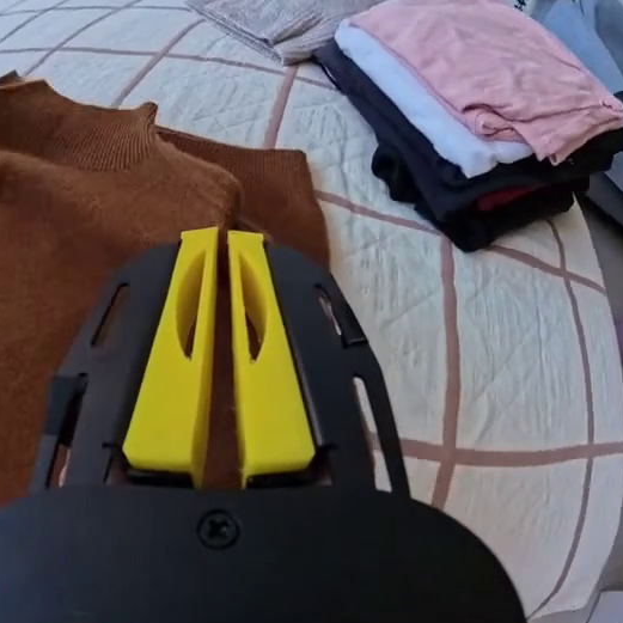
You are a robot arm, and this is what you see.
is the surface at [321, 128] closer than 7.6 inches to the camera
(yes/no)
No.

Would the surface at [396, 323] be more than 30 inches from the camera in this shot? (yes/no)
No.

How much distance separates the camera from the surface at [494, 484]? [inches]
Roughly 9.3 inches.

Tell me if the quilted bed at pixel [489, 364] is beyond 7 inches from the camera. (yes/no)
Yes.

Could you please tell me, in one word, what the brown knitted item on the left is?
Sweater

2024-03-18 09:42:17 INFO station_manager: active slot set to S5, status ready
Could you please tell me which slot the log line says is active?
Slot S5

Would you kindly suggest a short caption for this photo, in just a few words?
Gripper above clothes on a bed

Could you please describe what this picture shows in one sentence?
A black gripper with yellow fingers is held over a brown knitted sweater on a bed with a white quilted cover, with a stack of folded clothes nearby.

